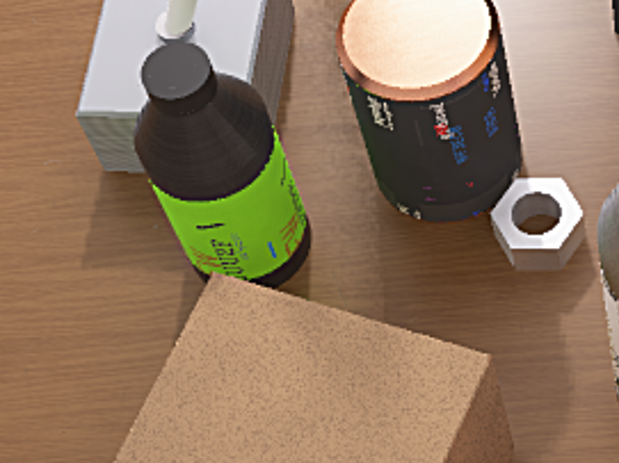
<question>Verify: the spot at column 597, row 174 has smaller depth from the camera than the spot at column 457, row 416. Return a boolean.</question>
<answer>false</answer>
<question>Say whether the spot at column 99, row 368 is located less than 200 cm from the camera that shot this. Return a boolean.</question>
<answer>true</answer>
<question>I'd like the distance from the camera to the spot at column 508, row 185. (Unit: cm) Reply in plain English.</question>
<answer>Depth: 92.2 cm.</answer>
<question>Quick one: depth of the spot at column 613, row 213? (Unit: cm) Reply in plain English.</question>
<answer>73.6 cm from the camera.</answer>
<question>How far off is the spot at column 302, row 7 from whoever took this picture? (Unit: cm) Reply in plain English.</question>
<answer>Looks like 101.6 cm.</answer>
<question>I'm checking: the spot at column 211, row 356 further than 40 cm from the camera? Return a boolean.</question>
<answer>true</answer>
